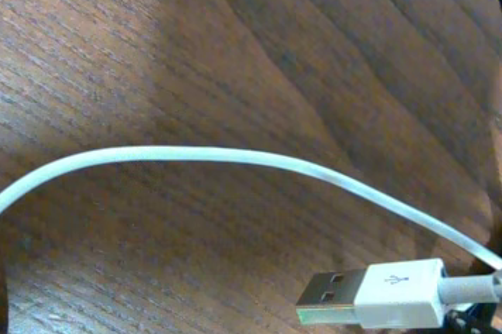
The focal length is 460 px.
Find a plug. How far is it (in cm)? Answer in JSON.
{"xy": [380, 296], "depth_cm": 9.6}
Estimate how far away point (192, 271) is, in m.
0.109
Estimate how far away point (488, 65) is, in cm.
12.2
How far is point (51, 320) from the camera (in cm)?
10.2
